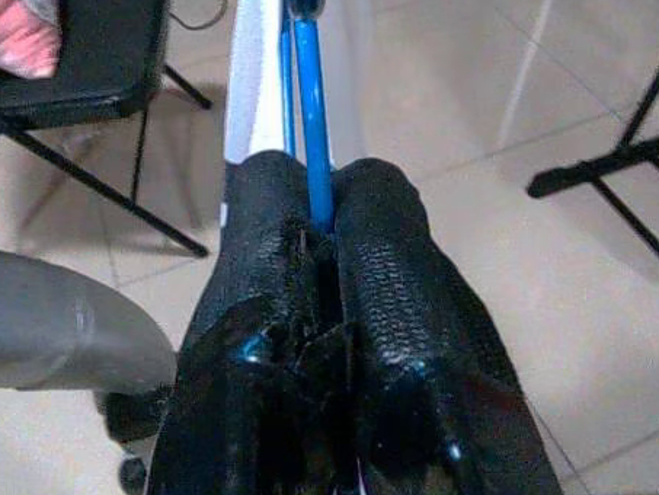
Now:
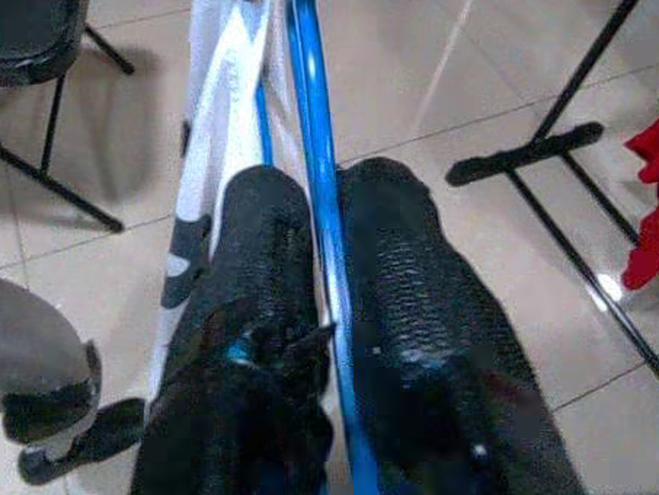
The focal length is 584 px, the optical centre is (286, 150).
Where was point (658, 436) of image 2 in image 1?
out of view
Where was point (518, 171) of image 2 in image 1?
[604, 179]
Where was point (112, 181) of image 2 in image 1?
[196, 209]
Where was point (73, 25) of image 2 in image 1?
[153, 65]
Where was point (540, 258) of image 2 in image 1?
[636, 268]
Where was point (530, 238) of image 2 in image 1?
[623, 248]
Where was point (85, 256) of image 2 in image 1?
[173, 280]
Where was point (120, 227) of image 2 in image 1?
[205, 252]
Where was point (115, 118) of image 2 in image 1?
[197, 150]
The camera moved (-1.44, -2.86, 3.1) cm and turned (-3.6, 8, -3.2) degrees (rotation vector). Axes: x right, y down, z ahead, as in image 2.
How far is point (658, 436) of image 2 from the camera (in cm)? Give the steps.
Match in image 1: out of view, so can't triangulate
Depth by eye ≈ 91.1 cm
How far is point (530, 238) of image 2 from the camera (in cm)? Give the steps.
Match in image 1: (623, 248)
Lens distortion: small
Corrected for the turn = (623, 248) rotated by (3.6, -8, 3.2) degrees = (515, 221)
Parallax in y = 221 − 238 = -17 px
Pixels from centre = 221 − 150 = 71 px
Depth = (focal length × move down − pixels from centre × move ahead) ÷ parallax = (584 × (-2.86) − 71 × 3.1) ÷ (-17) = (-1670.24 − 220.1) ÷ (-17) = -1890.34 ÷ (-17) = 111.2 cm
